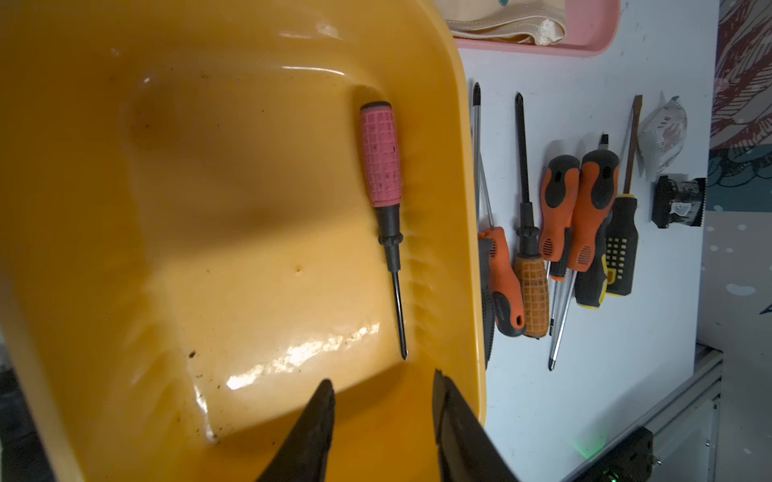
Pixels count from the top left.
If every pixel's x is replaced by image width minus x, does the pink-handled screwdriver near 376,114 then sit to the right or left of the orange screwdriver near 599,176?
Right.

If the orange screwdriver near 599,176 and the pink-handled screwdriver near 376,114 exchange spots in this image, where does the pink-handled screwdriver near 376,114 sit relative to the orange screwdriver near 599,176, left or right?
Right.

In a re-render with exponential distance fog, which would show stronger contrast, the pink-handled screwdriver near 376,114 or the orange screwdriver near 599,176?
The pink-handled screwdriver.

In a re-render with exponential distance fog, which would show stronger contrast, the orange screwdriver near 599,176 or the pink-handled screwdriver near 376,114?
The pink-handled screwdriver.

